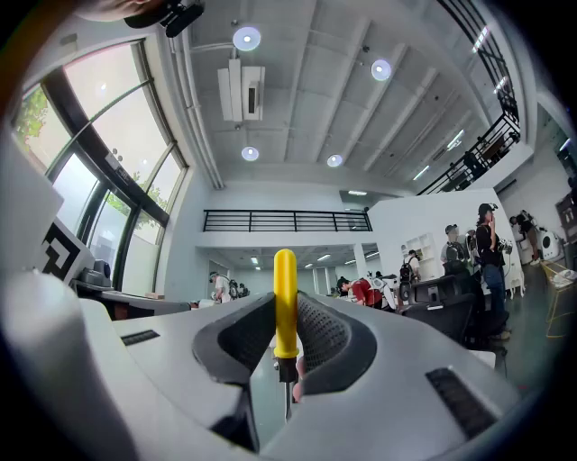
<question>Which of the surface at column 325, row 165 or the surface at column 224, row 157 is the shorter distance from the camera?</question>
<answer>the surface at column 224, row 157</answer>
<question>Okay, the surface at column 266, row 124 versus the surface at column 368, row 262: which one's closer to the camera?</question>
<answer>the surface at column 266, row 124</answer>
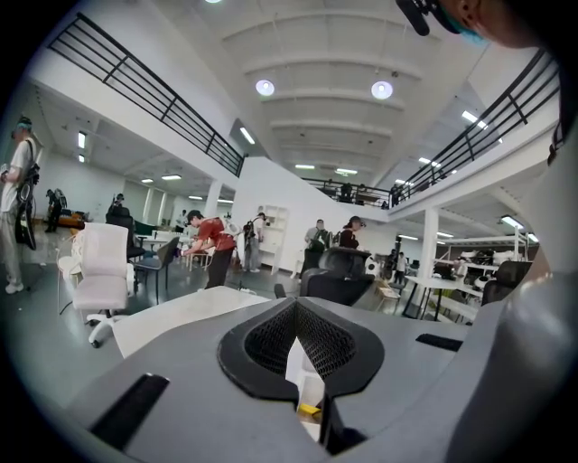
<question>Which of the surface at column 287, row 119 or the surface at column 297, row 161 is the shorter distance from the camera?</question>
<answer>the surface at column 287, row 119</answer>
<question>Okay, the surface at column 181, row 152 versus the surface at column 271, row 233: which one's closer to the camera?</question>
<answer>the surface at column 181, row 152</answer>
